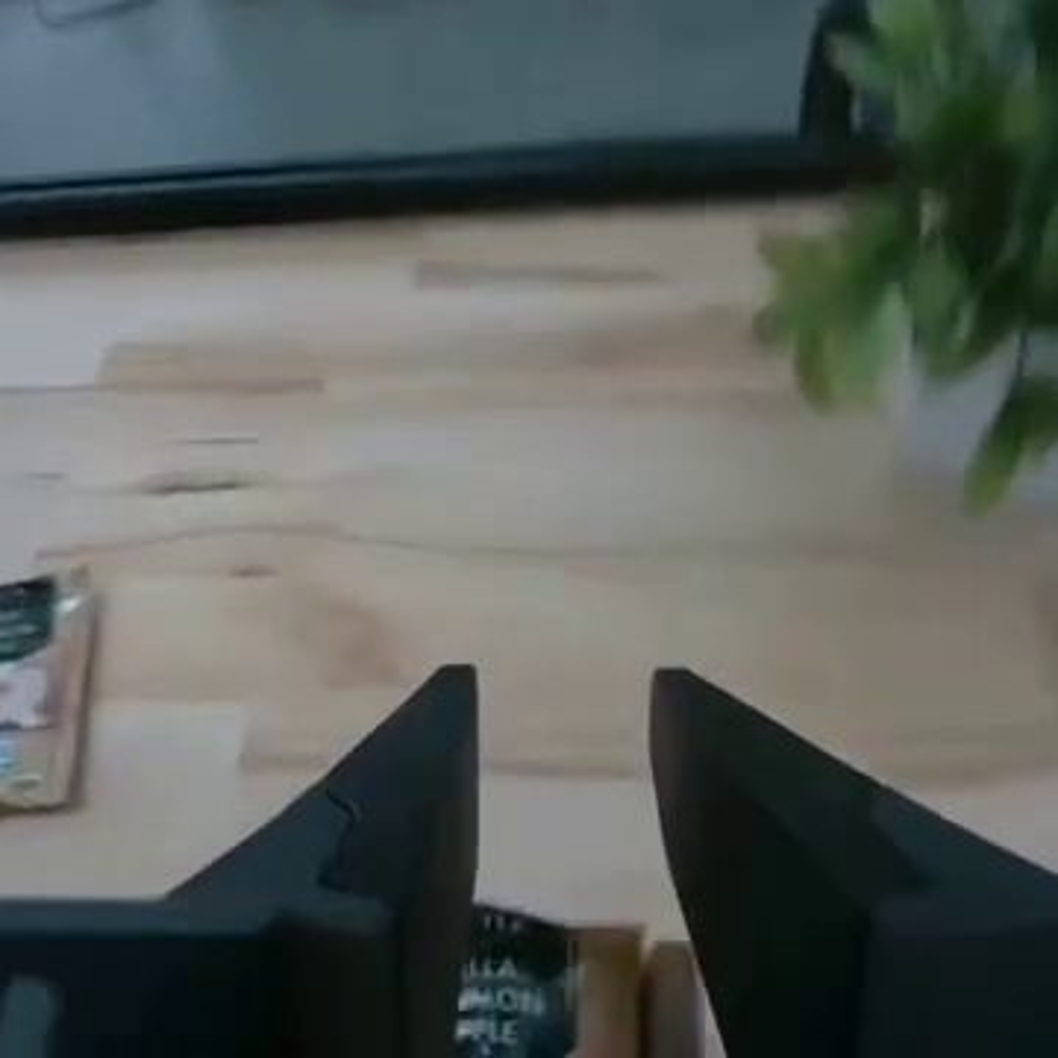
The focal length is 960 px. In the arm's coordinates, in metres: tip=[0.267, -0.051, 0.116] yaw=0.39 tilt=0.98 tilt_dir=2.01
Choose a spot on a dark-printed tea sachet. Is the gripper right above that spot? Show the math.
Dark-printed tea sachet: at (501, 988)
Where the gripper would land: (561, 959)
Error right in the image ≈ -0.011 m
Error up in the image ≈ -0.018 m
Image right, in the arm's axes = (cos(yaw), sin(yaw)) = (cos(0.39), sin(0.39)) = (0.925, 0.380)
Image up, in the arm's axes = (-sin(yaw), cos(yaw)) = (-0.380, 0.925)
Move = error right × image right + error up × image up = -0.011 × (0.925, 0.380) + (-0.018) × (-0.380, 0.925) = (-0.003, -0.021) m
Target = tip + move = (0.267, -0.051) + (-0.003, -0.021) = (0.264, -0.072) m
Length of the move = √((-0.003)² + (-0.021)²) = 0.021 m
Lined up (within 0.02 m)? 0.021 ≥ 0.02, so no
